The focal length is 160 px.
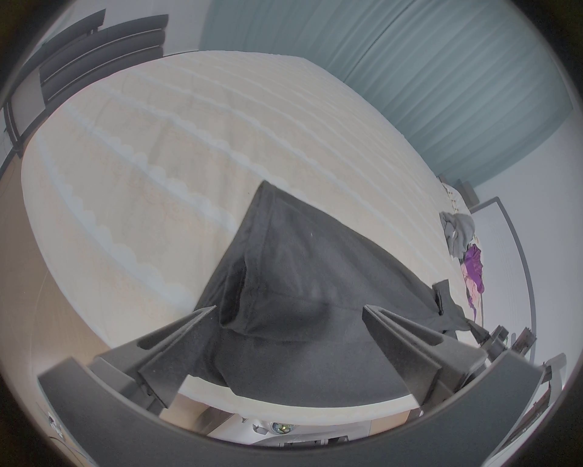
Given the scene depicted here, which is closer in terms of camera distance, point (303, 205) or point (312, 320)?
point (312, 320)

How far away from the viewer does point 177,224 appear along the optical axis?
117 millimetres

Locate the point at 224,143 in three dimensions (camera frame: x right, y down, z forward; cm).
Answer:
(-8.1, -11.1, 16.8)

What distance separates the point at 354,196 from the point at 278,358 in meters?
0.24

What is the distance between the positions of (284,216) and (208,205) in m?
0.08

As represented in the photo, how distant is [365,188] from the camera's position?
0.27m

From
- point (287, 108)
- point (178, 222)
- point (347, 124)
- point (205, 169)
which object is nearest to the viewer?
point (178, 222)

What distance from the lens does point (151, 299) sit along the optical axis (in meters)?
0.09

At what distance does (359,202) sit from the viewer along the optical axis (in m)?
0.24

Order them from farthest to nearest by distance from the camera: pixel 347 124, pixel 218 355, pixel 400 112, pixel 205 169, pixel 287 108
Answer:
pixel 400 112 → pixel 347 124 → pixel 287 108 → pixel 205 169 → pixel 218 355

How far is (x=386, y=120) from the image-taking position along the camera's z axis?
775 mm

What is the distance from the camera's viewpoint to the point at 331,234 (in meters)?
0.18

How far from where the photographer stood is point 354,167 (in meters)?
0.28

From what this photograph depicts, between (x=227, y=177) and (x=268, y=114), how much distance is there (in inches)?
6.51

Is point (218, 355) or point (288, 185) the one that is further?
point (288, 185)

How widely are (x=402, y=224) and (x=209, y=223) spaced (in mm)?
346

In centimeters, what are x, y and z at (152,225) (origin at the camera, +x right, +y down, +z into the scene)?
(-11.7, -0.7, 10.6)

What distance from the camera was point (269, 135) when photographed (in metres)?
0.21

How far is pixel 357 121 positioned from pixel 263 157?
17.52 inches

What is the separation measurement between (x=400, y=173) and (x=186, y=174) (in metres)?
0.55

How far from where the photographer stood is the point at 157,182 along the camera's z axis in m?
0.12

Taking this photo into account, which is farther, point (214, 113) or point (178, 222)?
point (214, 113)

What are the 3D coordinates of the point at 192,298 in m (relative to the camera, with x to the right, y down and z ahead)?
(-0.075, 0.049, 0.103)
